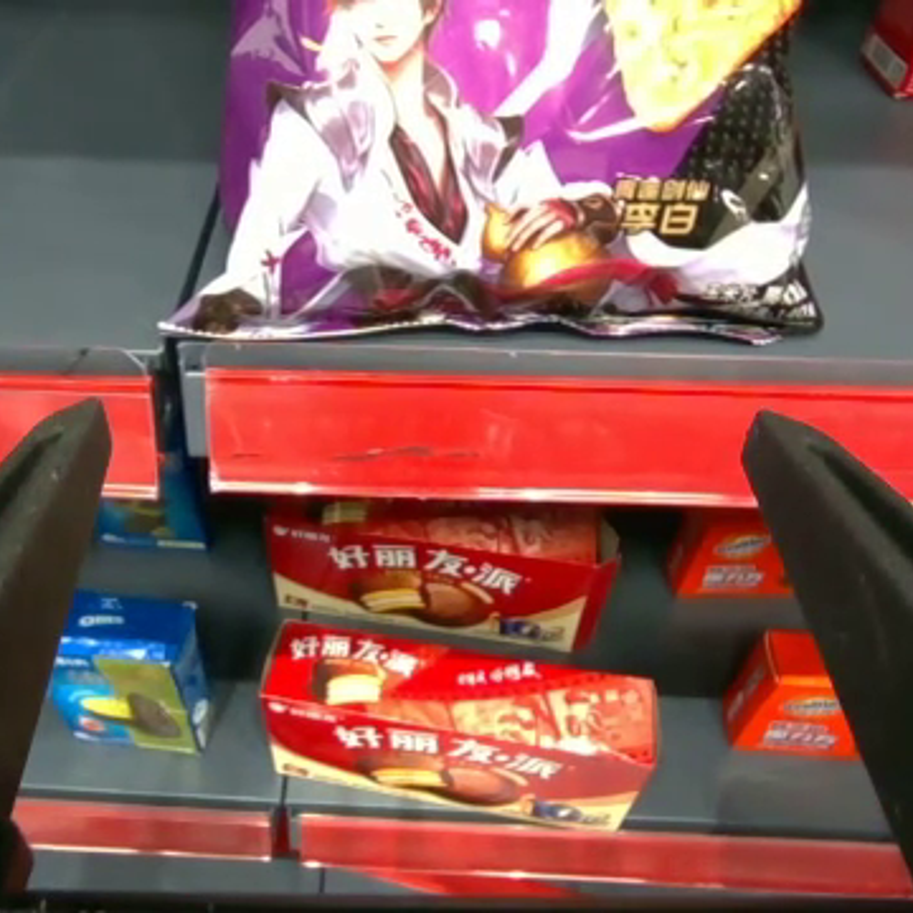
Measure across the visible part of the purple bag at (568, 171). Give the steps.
Real size ≈ 15.6 cm
Edge pixels: (221, 171), (800, 171)
Apparent size = 800 - 221 = 579 px
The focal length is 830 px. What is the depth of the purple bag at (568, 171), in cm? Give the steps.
Distance = focal length × real size / apparent size = 830 × 15.6 / 579 = 22.4 cm
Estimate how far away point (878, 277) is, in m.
0.270
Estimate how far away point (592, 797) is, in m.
0.495
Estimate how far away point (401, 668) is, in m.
0.487
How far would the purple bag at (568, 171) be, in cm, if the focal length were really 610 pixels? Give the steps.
Distance = focal length × real size / apparent size = 610 × 15.6 / 579 = 16.4 cm
